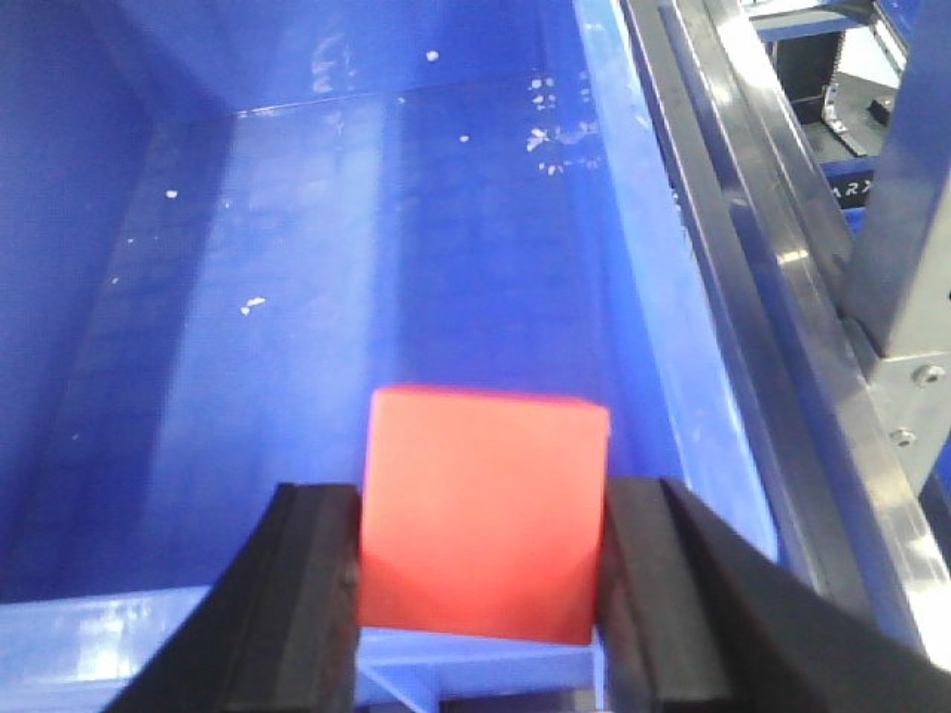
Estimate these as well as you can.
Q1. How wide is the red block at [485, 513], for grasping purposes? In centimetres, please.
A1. Around 3.5 centimetres across.

